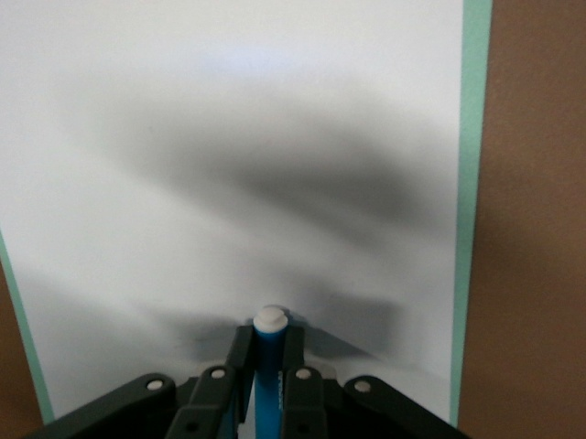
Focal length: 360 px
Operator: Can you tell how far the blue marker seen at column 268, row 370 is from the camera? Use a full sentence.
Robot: Along the camera's viewing axis, the blue marker seen at column 268, row 370 is 6.1 inches out.
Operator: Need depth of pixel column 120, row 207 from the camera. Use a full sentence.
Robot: Pixel column 120, row 207 has a depth from the camera of 6.3 inches.
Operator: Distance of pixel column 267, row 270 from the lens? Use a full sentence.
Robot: The scene depth at pixel column 267, row 270 is 6.3 inches.
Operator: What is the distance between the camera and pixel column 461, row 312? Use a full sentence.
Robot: The z-distance from the camera to pixel column 461, row 312 is 6.1 inches.
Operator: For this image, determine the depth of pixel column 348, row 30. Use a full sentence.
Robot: From where the picture was taken, pixel column 348, row 30 is about 5.2 inches away.
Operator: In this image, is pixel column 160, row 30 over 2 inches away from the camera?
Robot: Yes.
